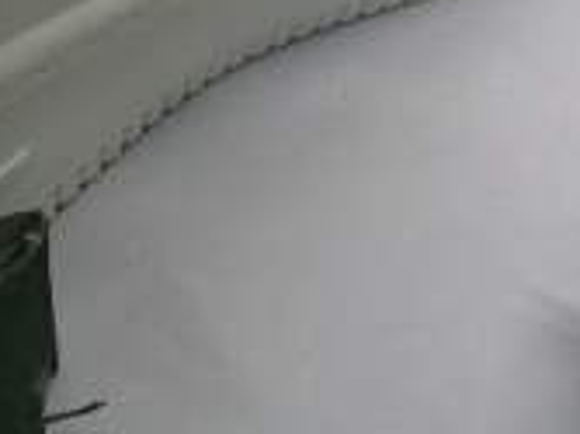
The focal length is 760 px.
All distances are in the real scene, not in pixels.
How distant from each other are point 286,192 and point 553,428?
0.173 feet

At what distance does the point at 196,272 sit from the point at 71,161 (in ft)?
0.084

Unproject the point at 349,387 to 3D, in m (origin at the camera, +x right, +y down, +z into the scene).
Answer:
(0.008, 0.023, 0.102)

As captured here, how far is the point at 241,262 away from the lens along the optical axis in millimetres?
114

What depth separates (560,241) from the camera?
117 millimetres

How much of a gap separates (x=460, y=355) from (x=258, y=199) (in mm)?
40

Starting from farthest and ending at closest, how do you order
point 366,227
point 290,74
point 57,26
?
point 290,74 > point 366,227 > point 57,26

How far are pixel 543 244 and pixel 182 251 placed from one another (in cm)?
5.6

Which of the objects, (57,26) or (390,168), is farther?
(390,168)

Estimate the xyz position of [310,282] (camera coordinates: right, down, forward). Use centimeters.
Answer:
(0.3, 1.0, 11.2)

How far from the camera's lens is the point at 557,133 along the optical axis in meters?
0.131

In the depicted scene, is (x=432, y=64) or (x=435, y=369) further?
(x=432, y=64)

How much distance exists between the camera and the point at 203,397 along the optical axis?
0.101 metres

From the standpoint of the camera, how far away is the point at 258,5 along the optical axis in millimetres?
126

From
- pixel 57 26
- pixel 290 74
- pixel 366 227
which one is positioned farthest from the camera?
pixel 290 74

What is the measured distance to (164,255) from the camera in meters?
0.115

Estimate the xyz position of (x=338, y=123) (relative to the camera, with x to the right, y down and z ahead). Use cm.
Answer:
(0.8, -1.6, 13.2)

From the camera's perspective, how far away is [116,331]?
10.7 centimetres

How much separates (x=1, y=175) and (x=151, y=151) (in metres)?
0.035

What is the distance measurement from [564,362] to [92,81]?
0.077 meters

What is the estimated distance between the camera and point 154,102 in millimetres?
123

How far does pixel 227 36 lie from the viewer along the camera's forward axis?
0.127 m

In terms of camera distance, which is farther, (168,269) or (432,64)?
(432,64)
